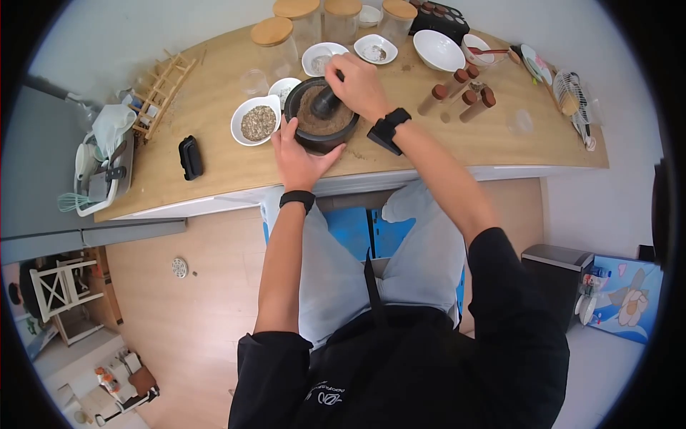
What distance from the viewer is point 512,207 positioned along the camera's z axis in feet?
3.87

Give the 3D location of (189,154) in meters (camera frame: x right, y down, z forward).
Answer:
(-0.356, -0.148, 0.442)

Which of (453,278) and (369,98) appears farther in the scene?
(453,278)

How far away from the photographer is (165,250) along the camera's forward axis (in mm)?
1209

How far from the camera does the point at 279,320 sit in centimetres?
25.2

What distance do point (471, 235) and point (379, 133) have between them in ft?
0.71

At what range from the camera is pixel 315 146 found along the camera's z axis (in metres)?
0.41

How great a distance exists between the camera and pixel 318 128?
0.38 metres

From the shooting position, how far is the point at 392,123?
0.993 ft

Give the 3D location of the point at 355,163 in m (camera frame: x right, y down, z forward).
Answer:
(0.045, -0.108, 0.460)

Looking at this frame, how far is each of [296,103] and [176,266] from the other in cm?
143.3

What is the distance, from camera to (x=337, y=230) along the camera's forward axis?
42.72 inches

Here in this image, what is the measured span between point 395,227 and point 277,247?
77.9cm

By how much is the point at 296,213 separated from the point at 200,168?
0.28m

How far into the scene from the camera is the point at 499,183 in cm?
106.0

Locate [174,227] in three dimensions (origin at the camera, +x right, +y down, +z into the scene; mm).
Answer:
(-1060, 85, 1178)

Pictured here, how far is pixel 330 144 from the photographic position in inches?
15.62

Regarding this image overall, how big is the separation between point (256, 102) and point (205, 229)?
41.94 inches

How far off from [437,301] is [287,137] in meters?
0.49
